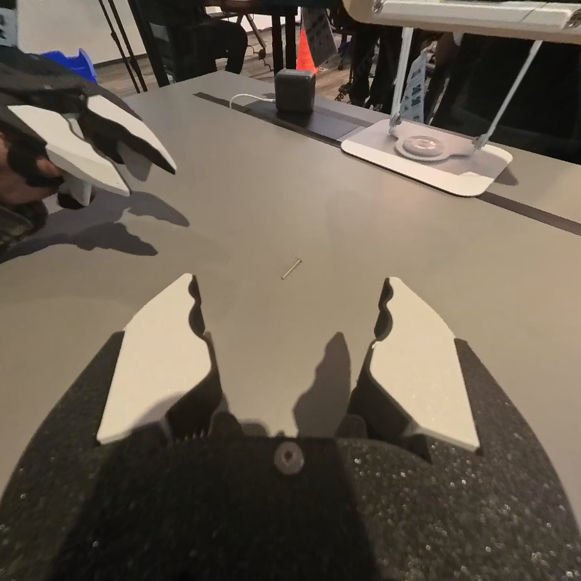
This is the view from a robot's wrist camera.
**Question:** Tell me the distance between the spot at pixel [315, 149] and the spot at pixel [342, 45]. I need it in m.
**Answer:** about 4.728 metres

**Question:** Work out whether the spot at pixel [342, 45] or the spot at pixel [180, 206] is the more distant one.
**Answer:** the spot at pixel [342, 45]

**Question:** What's the z-distance of the spot at pixel [246, 101] from the camera? I need it in m.
**Answer:** about 0.551 metres

**Question:** The spot at pixel [246, 101] is how far from the spot at pixel [89, 16]? I need it in m.
**Answer:** about 5.075 metres

